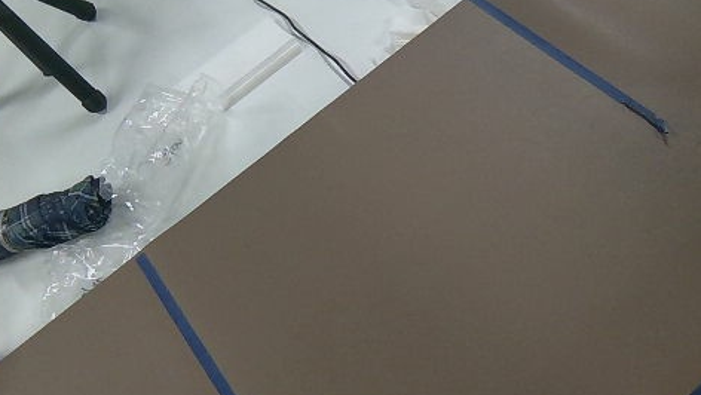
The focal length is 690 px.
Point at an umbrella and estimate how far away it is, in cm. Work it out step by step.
Position in the image: (52, 219)
Opposite edges: (12, 208), (27, 248)
Size in the image = sqrt((27 - 12)^2 + (248 - 208)^2) = 43 px
True size ≈ 4.7 cm
Distance = focal length * true size / size in the image = 690 * 4.7 / 43 = 75.4 cm
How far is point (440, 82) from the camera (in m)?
0.641
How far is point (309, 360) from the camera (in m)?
0.537
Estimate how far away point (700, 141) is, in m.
0.553
